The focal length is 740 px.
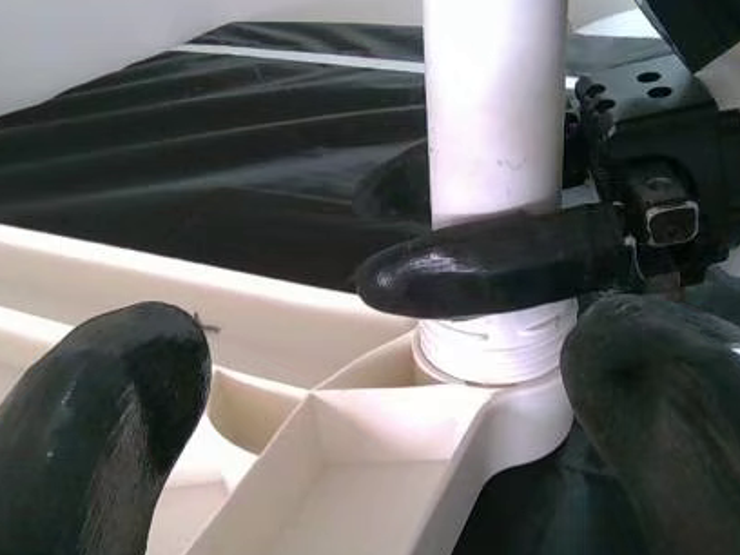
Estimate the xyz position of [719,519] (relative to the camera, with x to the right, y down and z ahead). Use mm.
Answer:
(32, 22, 68)

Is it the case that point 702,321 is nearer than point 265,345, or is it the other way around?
point 702,321

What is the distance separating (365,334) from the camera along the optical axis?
25.6 cm

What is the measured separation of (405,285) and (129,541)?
4.90 inches

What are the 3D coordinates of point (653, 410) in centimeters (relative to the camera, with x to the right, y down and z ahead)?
(3.1, 1.4, 8.0)

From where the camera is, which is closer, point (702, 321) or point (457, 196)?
point (702, 321)

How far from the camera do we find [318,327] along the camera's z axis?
0.860 ft

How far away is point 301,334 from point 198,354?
17.0 centimetres

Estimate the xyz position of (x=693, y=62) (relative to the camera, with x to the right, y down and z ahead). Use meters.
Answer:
(0.072, -0.048, 0.167)

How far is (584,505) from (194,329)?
0.168 meters

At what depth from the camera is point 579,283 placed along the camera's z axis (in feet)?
0.611

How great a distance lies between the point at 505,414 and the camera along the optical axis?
0.714 feet

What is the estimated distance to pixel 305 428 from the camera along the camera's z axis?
0.220 metres

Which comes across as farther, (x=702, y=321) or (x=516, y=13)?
(x=516, y=13)

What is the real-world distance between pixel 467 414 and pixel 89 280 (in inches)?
7.00

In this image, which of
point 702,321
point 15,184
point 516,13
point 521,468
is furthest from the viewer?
point 15,184

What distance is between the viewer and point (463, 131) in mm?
190

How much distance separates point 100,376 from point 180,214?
332 mm

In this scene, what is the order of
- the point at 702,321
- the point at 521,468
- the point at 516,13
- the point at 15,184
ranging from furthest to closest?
the point at 15,184, the point at 521,468, the point at 516,13, the point at 702,321

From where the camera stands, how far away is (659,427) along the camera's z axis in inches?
3.09

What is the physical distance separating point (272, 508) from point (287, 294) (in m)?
0.087

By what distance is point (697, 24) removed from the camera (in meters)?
0.161

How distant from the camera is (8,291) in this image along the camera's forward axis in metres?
0.322
